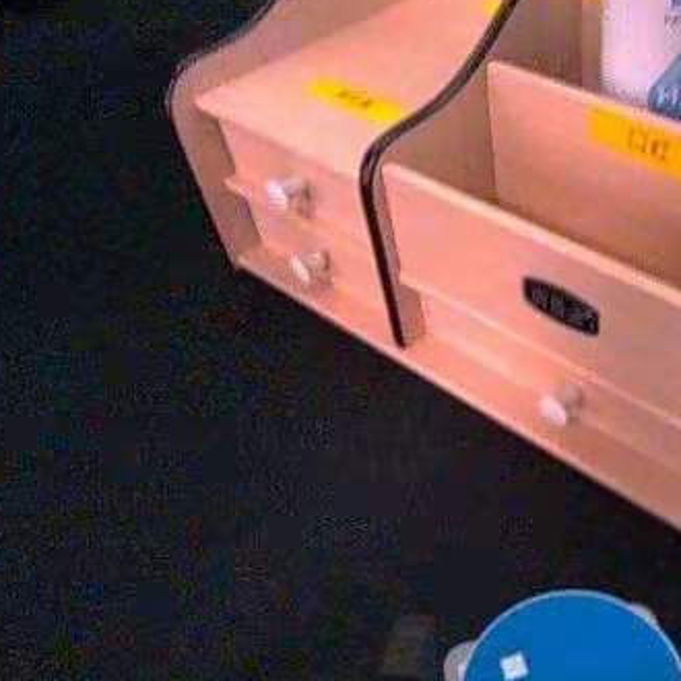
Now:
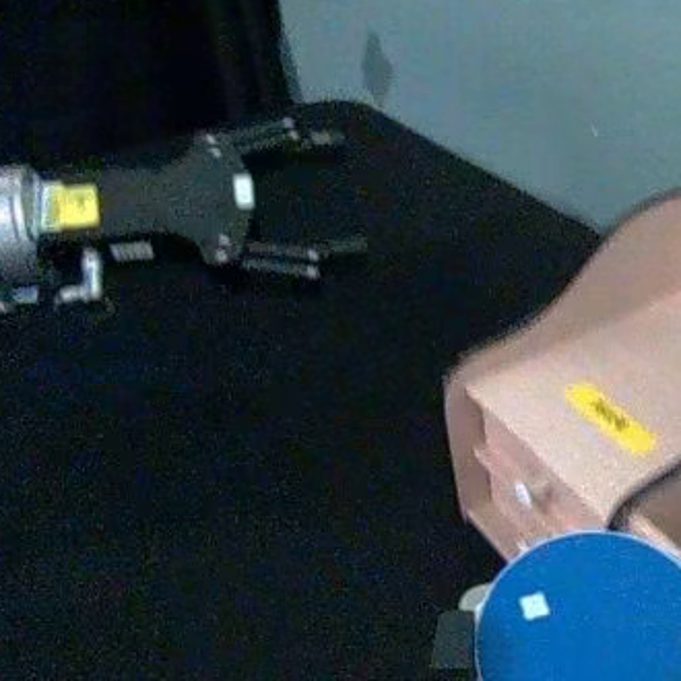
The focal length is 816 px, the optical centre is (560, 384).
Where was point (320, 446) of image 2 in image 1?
[61, 236]
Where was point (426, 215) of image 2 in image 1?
[145, 10]
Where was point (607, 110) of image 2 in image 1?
out of view
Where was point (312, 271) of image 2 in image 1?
out of view
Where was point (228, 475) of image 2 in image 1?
out of view
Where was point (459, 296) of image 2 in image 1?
hidden
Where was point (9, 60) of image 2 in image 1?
out of view
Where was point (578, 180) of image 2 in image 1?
out of view
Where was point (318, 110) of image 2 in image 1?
out of view
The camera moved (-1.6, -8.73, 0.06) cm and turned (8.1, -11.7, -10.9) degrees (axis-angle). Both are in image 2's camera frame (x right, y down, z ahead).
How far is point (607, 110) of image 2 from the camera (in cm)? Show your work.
Same point in image 1: out of view, so can't triangulate
Estimated depth ≈ 59.0 cm
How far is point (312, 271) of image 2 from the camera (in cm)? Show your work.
Same point in image 1: out of view, so can't triangulate
Estimated depth ≈ 39.0 cm
